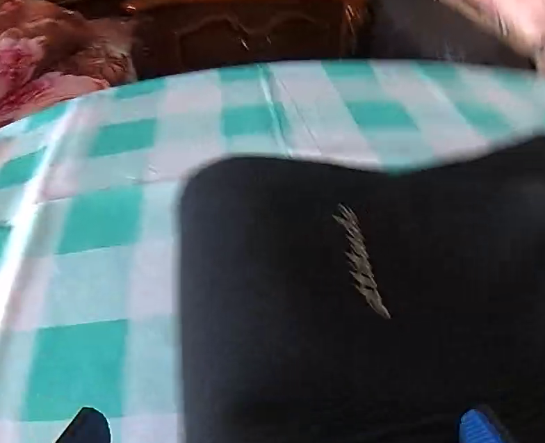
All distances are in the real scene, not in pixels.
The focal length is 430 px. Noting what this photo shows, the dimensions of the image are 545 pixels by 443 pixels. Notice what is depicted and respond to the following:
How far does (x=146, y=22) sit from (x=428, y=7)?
0.608 meters

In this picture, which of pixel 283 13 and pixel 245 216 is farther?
pixel 283 13

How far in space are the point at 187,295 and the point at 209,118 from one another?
0.744 feet

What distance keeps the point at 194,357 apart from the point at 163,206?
0.478 ft

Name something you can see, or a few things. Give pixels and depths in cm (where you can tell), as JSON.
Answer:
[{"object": "wooden nightstand", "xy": [247, 16], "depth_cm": 90.3}, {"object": "black pants", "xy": [427, 364]}]

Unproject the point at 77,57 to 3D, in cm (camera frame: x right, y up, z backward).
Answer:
(-44.1, 39.0, -86.6)

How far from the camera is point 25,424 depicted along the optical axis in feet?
0.533

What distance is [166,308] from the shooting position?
0.215 meters

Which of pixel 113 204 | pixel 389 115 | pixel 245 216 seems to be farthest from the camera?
pixel 389 115

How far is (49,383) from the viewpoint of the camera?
0.180 meters

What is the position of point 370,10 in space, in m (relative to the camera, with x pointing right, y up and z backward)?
(0.228, 0.524, -0.943)

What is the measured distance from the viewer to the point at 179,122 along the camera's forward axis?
36.2 centimetres

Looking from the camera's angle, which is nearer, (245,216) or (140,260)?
(245,216)

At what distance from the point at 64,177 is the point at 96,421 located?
0.263m

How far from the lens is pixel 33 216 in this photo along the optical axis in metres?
0.280

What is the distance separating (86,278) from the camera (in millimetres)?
231

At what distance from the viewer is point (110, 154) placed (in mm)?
331

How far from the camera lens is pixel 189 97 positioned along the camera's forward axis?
40.0 centimetres
